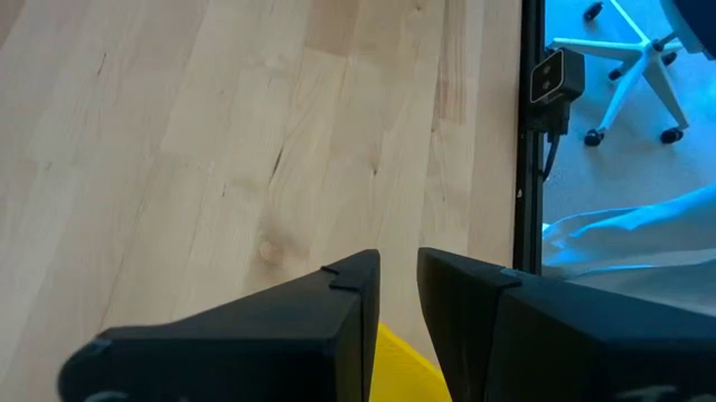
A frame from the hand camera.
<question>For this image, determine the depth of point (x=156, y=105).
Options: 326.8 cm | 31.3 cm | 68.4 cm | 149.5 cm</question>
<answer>31.3 cm</answer>
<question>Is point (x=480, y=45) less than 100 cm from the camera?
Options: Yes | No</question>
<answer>Yes</answer>
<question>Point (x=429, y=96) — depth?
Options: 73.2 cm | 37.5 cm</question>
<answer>37.5 cm</answer>
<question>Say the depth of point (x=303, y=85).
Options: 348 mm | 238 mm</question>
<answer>348 mm</answer>
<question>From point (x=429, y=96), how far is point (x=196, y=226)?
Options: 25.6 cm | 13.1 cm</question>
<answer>25.6 cm</answer>
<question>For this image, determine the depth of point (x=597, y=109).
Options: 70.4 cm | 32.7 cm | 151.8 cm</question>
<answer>151.8 cm</answer>
